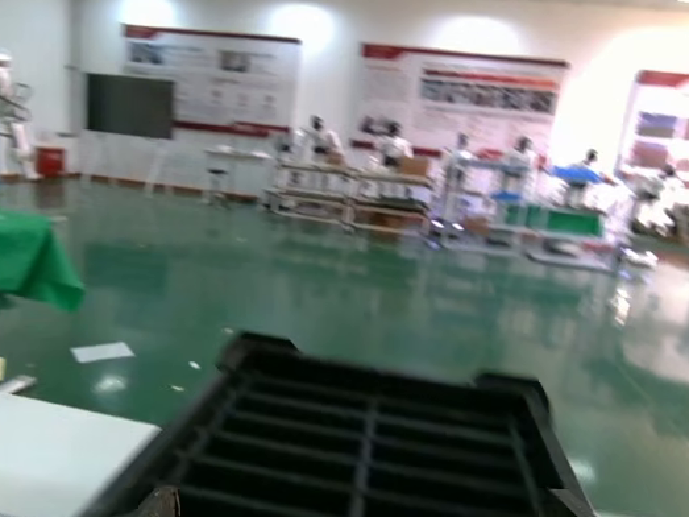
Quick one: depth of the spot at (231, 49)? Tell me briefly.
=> The camera is 6.76m from the spot at (231, 49).
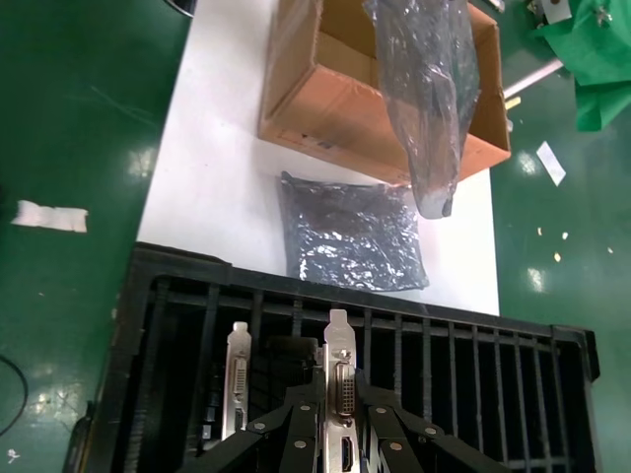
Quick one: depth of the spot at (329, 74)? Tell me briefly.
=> The camera is 0.40m from the spot at (329, 74).
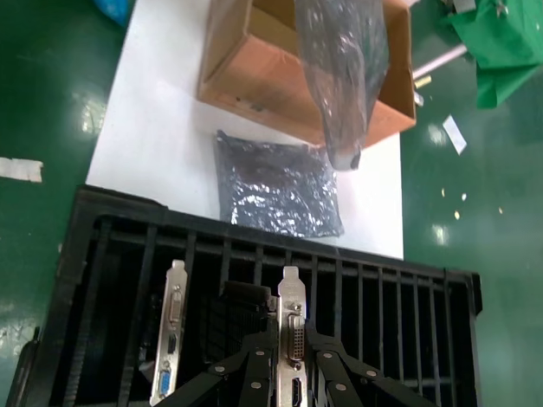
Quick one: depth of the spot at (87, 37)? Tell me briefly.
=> The camera is 1.08m from the spot at (87, 37).
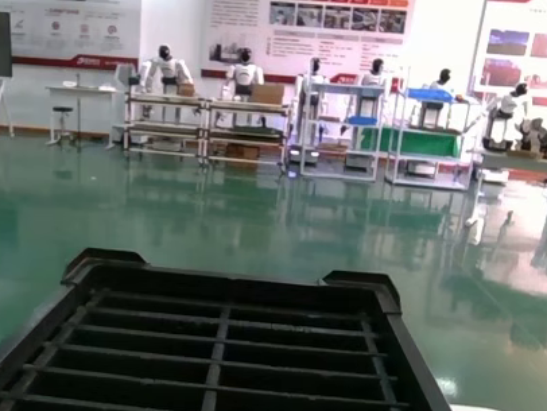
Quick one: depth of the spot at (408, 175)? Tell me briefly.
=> The camera is 6.52m from the spot at (408, 175).
